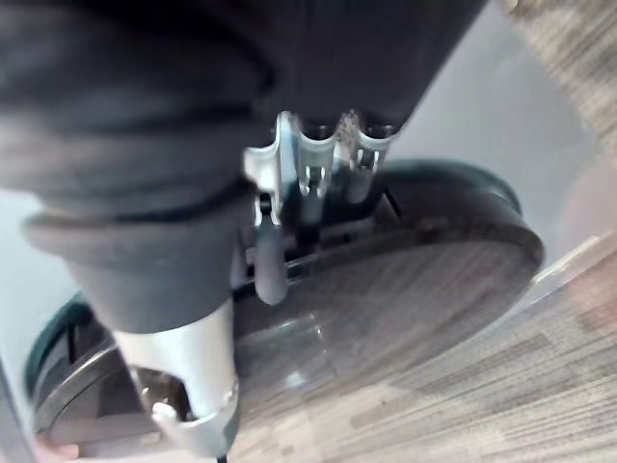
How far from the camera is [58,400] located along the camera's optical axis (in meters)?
0.165

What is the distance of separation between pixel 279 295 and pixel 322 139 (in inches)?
2.63

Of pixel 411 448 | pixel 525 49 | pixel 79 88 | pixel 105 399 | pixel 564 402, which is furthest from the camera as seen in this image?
pixel 411 448

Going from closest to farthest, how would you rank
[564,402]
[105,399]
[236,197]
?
[236,197], [105,399], [564,402]

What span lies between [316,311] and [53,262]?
145 millimetres

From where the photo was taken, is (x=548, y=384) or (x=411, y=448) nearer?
(x=548, y=384)

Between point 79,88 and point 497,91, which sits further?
point 497,91

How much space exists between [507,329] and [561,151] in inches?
17.36

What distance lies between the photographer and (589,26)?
147 mm

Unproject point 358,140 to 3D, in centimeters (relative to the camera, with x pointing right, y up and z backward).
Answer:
(2.2, 4.0, -11.4)

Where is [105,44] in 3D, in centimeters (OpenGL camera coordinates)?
(-2.6, 2.6, -3.8)

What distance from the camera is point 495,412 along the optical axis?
52.7 cm

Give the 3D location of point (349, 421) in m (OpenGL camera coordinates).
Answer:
(0.133, -0.504, -0.820)

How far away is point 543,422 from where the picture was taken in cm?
46.8

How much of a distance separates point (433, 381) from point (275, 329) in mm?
600

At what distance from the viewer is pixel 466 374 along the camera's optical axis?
1.889 ft

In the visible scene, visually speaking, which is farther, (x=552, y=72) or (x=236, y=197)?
(x=552, y=72)

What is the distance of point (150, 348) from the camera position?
65mm

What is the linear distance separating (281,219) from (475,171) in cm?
13.2

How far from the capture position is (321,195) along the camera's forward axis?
132mm

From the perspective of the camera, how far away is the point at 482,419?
543mm

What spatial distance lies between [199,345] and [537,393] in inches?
24.65

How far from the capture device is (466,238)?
0.160 metres
